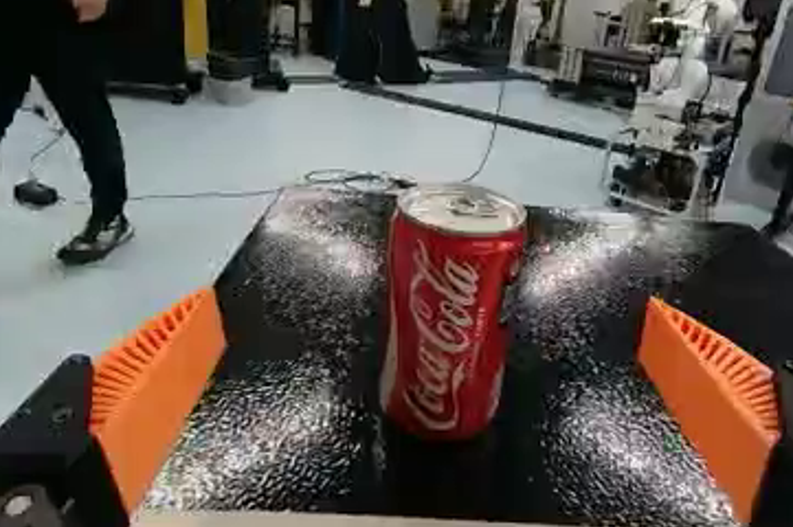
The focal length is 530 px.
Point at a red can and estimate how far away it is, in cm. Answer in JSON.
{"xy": [458, 236], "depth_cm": 23.5}
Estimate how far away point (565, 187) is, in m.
3.159
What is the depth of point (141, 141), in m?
3.121
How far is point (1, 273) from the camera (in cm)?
168.4
